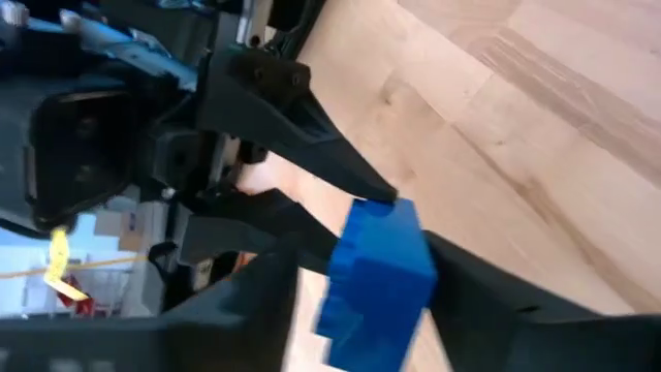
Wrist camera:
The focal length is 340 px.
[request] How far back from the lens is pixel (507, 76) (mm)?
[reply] 222 mm.
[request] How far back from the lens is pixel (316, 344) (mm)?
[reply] 349 mm.
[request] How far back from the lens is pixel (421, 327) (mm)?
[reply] 245 mm.
